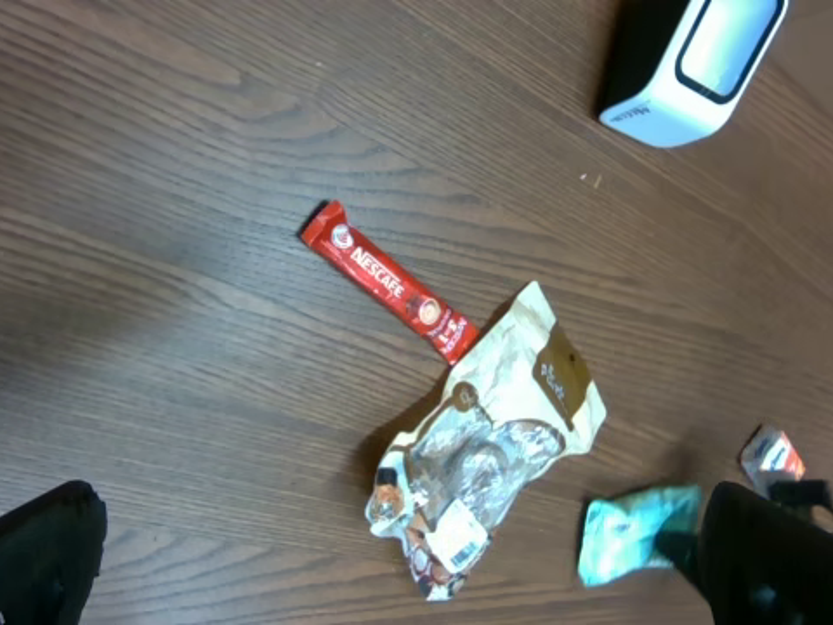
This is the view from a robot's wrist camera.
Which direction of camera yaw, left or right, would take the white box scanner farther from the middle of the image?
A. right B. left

B

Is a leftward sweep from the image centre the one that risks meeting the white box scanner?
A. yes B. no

B

